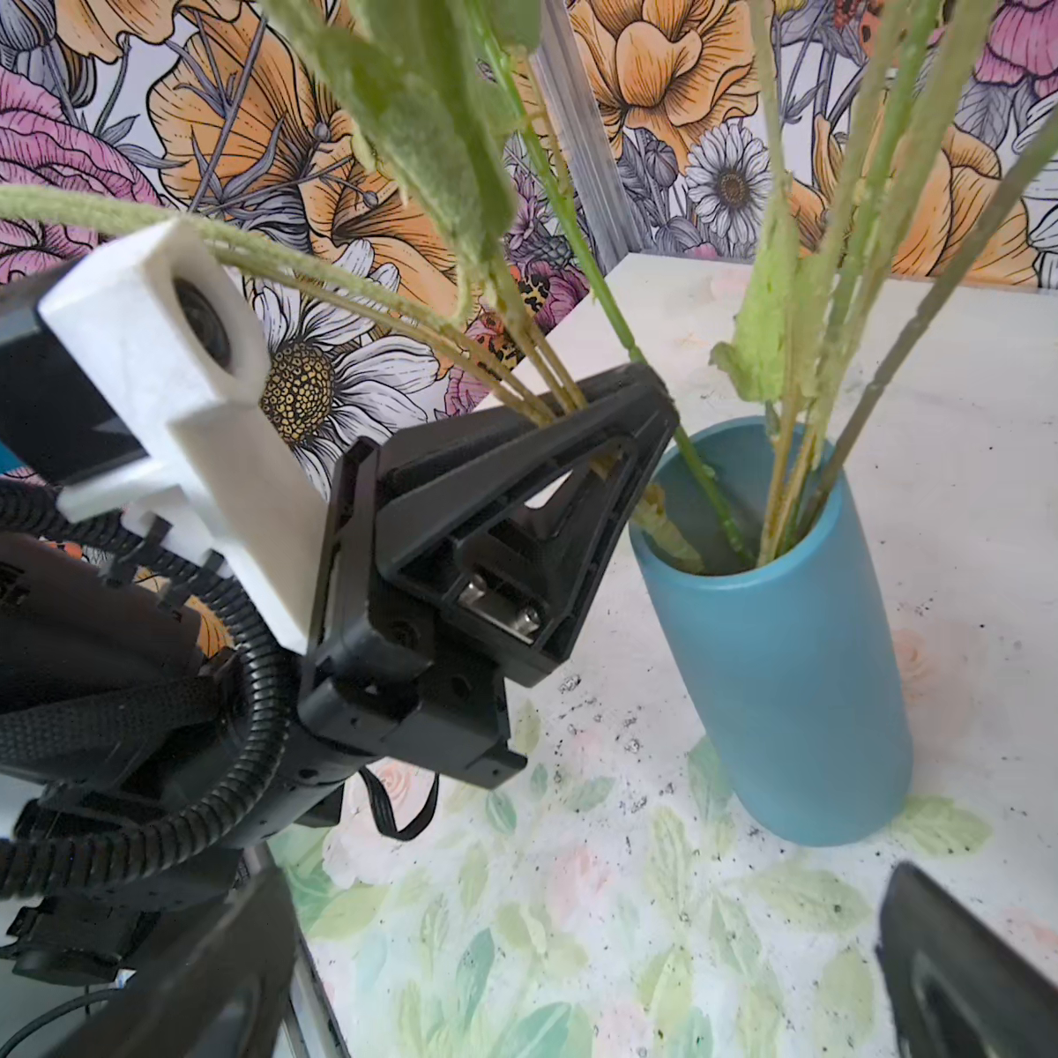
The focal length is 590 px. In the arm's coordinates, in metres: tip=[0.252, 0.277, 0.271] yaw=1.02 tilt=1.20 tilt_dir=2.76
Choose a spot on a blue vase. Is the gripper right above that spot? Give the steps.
Blue vase: pixel (781, 633)
Where the gripper would land: (799, 1023)
Offset right in the picture ≈ 0.038 m (measured in the arm's xy plane; from this camera angle, the point appears left of the landing spot)
Offset up in the picture ≈ 0.085 m
Picture right, in the arm's axes = (cos(yaw), sin(yaw)) = (cos(1.02), sin(1.02)) = (0.523, 0.852)
Picture up, in the arm's axes = (-sin(yaw), cos(yaw)) = (-0.852, 0.523)
Move = offset right · picture right + offset up · picture up = 0.038 · (0.523, 0.852) + 0.085 · (-0.852, 0.523) = (-0.053, 0.077) m
Goal = tip + move = (0.252, 0.277) + (-0.053, 0.077) = (0.199, 0.354) m
Length of the move = √((-0.053)² + 0.077²) = 0.093 m
Lined up (within 0.02 m)? 0.093 ≥ 0.02, so no
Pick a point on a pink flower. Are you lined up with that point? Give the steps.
Pink flower: pixel (581, 875)
Where the gripper would land: (799, 1023)
Offset right in the picture ≈ -0.112 m
Offset up in the picture ≈ 0.072 m
Picture right, in the arm's axes = (cos(yaw), sin(yaw)) = (cos(1.02), sin(1.02)) = (0.523, 0.852)
Picture up, in the arm's axes = (-sin(yaw), cos(yaw)) = (-0.852, 0.523)
Move = offset right · picture right + offset up · picture up = -0.112 · (0.523, 0.852) + 0.072 · (-0.852, 0.523) = (-0.120, -0.058) m
Goal = tip + move = (0.252, 0.277) + (-0.120, -0.058) = (0.132, 0.219) m
Length of the move = √((-0.120)² + (-0.058)²) = 0.133 m
Lined up (within 0.02 m)? 0.133 ≥ 0.02, so no
